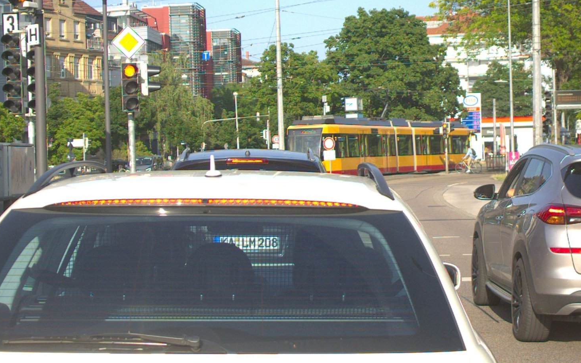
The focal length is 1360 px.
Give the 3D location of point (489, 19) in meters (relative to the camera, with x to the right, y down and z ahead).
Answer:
(10.29, -8.31, 70.44)

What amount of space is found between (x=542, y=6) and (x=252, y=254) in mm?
68715

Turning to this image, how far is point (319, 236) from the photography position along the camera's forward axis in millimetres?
3673

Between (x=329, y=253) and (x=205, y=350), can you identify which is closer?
(x=205, y=350)

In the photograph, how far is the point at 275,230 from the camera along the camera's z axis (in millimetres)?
3652

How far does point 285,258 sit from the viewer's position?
3523 mm

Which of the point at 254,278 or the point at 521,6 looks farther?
the point at 521,6

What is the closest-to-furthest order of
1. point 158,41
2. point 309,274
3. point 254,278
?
point 254,278, point 309,274, point 158,41

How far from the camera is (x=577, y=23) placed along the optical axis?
6846 cm

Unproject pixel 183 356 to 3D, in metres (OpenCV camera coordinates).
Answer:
(-0.26, 0.42, 3.34)

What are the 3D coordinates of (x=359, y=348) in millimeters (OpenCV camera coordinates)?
(172, 411, 3368)

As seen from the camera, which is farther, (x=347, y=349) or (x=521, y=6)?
(x=521, y=6)

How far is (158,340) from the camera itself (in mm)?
3471

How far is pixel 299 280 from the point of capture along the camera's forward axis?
3.63 m

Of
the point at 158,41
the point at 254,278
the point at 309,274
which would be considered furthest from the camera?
the point at 158,41

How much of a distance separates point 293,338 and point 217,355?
20 cm

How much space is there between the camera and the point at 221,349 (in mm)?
3339

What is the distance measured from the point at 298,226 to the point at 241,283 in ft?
1.45

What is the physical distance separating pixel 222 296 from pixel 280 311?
21 centimetres

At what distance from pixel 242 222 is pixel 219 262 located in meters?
0.27

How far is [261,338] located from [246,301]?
259 millimetres

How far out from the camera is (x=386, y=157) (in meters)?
76.9

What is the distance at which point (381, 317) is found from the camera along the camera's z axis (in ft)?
12.4
